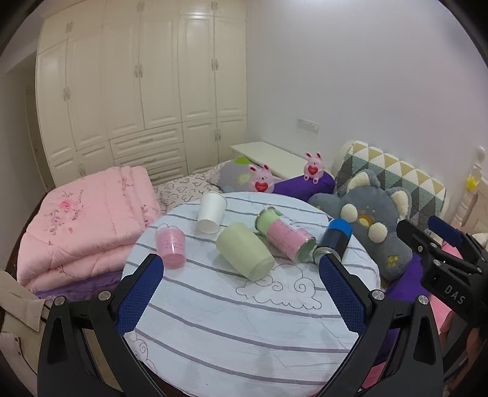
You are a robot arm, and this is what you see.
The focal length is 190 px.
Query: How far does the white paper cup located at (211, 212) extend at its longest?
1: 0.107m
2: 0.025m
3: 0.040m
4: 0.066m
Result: 1
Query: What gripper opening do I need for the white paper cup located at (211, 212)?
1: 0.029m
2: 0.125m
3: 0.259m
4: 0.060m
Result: 4
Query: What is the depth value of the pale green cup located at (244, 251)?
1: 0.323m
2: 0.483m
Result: 1
